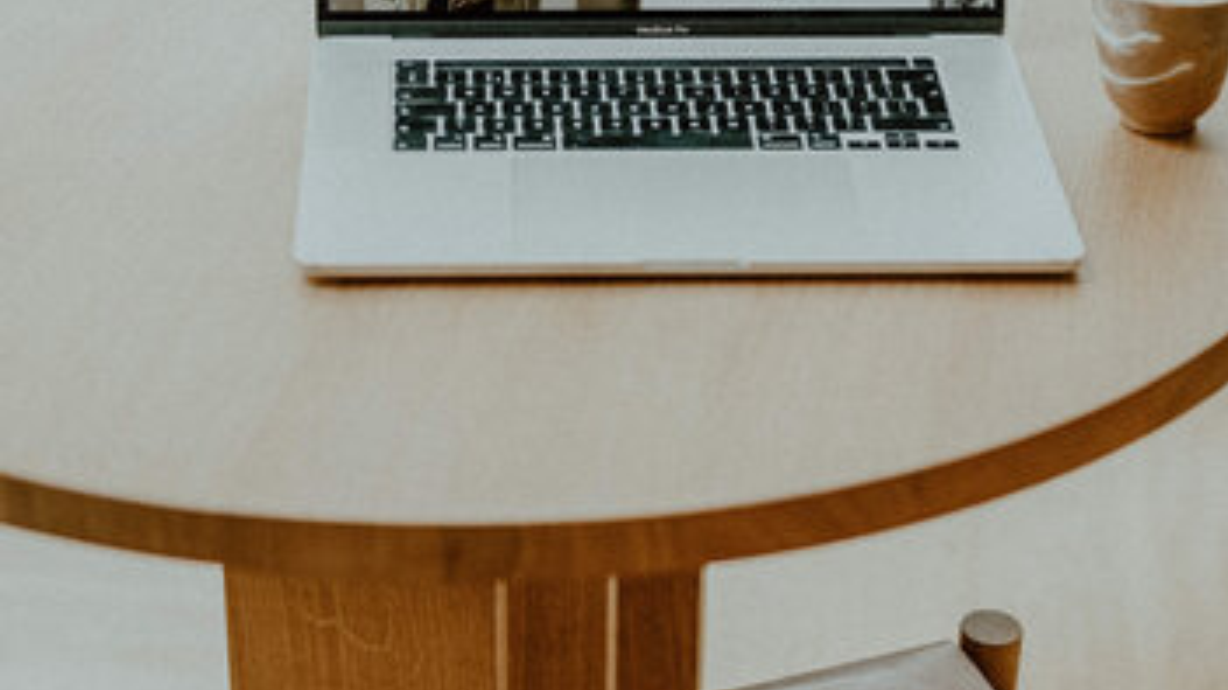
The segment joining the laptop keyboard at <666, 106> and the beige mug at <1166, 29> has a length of 0.25m.
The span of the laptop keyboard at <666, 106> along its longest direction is 0.27m.
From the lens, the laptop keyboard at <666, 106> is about 1.87m away.
